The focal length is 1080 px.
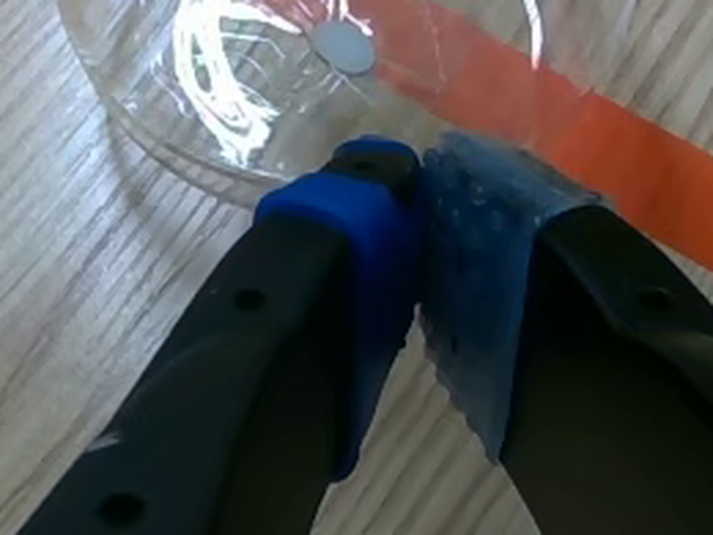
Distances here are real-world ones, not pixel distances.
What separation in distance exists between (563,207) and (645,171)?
0.087 m

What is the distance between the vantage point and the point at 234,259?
10.1cm

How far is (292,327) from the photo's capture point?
9.0 centimetres

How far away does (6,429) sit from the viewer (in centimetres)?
16.9

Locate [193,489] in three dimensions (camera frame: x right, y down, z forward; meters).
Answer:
(-0.011, 0.014, 0.072)

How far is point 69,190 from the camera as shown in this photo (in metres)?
0.184

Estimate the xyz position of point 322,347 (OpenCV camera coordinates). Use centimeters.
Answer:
(-0.3, 0.7, 9.9)

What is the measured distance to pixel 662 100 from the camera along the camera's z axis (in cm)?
19.2

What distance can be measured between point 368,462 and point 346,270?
69 millimetres

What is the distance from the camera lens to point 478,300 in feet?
0.380

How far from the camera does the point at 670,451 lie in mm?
84

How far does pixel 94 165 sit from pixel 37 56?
0.026m

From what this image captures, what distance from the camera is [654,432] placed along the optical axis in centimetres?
8.6

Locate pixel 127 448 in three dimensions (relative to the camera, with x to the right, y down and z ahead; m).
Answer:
(-0.016, 0.012, 0.075)

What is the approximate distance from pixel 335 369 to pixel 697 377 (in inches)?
1.45

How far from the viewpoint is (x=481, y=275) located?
11.4cm

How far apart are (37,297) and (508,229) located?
0.319ft
